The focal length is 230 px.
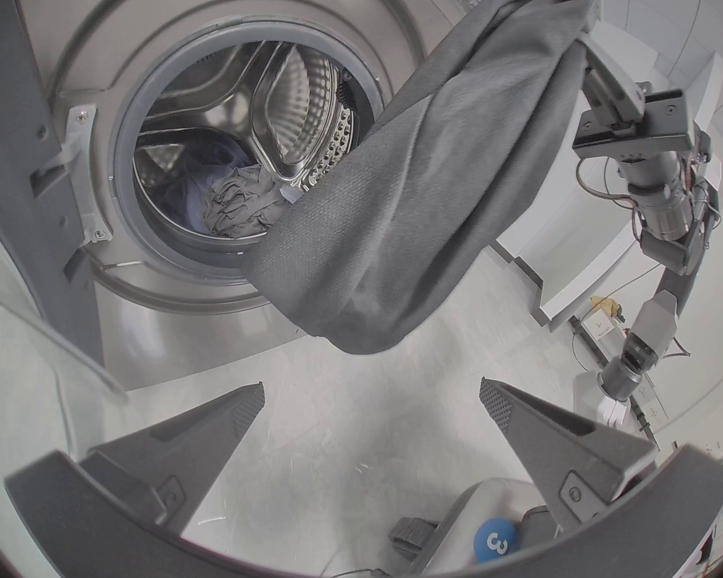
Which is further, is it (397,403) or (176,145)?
(397,403)

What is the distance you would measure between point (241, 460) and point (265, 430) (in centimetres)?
8.4

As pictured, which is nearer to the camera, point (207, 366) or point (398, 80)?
point (398, 80)

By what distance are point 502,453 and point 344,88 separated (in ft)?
3.527

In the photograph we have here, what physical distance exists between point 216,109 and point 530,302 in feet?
7.605

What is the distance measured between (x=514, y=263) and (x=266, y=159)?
266.5 cm

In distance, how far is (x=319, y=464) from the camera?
444 millimetres

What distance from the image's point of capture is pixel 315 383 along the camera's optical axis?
0.577 m

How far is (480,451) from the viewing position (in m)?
0.620

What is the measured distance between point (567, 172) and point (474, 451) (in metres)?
2.421

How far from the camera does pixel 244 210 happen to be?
363 millimetres

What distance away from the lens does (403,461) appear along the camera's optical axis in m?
0.521

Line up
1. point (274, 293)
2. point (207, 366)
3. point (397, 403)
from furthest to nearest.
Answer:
point (397, 403)
point (207, 366)
point (274, 293)

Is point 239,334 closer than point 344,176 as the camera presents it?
No

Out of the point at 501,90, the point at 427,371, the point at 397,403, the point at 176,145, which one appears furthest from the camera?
the point at 427,371

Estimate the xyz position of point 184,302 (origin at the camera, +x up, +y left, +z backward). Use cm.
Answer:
(-2.3, 24.9, -27.4)

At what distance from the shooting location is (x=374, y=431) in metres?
0.552

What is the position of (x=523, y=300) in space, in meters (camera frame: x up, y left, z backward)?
(-0.118, -1.360, -1.671)

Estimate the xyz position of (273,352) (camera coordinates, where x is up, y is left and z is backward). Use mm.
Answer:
(-172, 233, -579)

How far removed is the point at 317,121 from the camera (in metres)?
0.454

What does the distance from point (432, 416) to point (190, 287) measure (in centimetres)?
71.5

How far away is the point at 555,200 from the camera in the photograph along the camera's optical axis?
5.525ft

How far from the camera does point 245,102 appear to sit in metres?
0.327
